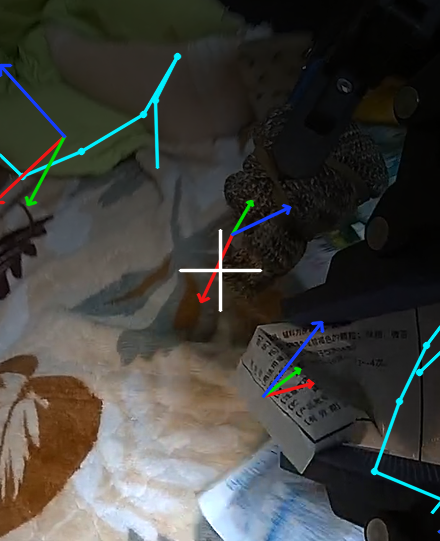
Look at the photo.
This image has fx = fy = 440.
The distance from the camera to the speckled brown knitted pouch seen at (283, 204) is 15.5 centimeters.
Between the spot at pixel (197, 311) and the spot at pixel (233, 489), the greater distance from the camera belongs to the spot at pixel (197, 311).
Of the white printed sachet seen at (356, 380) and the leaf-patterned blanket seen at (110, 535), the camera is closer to the white printed sachet.
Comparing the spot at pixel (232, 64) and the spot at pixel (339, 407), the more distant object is the spot at pixel (232, 64).
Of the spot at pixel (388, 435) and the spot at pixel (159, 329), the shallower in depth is the spot at pixel (388, 435).
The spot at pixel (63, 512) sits 19.8 centimeters from the camera.
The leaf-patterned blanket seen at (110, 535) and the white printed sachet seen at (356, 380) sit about 15.4 centimeters from each other.
